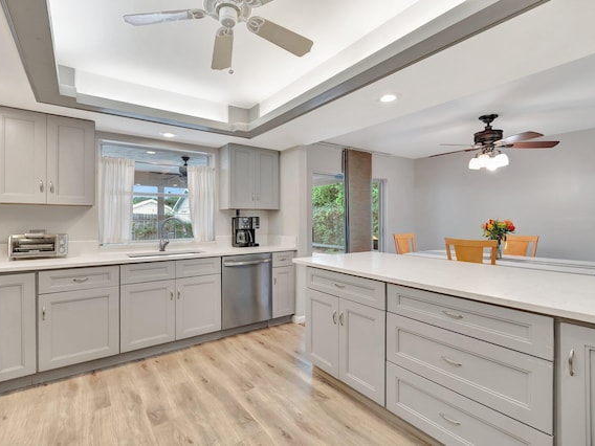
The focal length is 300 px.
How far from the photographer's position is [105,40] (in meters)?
2.12

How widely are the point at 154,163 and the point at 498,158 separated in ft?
12.8

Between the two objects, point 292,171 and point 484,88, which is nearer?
point 484,88

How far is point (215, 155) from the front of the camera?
3.88 meters

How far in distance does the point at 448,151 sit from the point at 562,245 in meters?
2.07

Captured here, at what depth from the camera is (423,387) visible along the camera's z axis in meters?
1.68

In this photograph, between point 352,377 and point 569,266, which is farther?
point 569,266

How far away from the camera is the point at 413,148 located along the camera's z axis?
500cm

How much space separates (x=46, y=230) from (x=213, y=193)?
1.75 meters

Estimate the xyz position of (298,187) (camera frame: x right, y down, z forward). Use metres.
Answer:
(0.00, -0.45, 3.82)

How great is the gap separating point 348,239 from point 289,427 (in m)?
3.13

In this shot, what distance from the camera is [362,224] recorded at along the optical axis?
16.1ft

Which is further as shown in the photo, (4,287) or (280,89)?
(280,89)

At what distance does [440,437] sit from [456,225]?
4.52m

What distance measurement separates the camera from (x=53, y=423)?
1843 millimetres

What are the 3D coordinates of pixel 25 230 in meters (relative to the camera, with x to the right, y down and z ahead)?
(-2.53, 0.07, 2.70)

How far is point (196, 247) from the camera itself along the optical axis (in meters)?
3.71

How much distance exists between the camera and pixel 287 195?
3.99 metres

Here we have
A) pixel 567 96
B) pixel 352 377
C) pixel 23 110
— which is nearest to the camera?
pixel 352 377

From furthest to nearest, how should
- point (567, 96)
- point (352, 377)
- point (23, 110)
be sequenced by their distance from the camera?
1. point (567, 96)
2. point (23, 110)
3. point (352, 377)

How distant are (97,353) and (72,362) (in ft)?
0.58

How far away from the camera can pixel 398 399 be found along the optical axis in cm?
181

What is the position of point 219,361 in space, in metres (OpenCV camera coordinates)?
(-0.71, 1.25, 2.70)
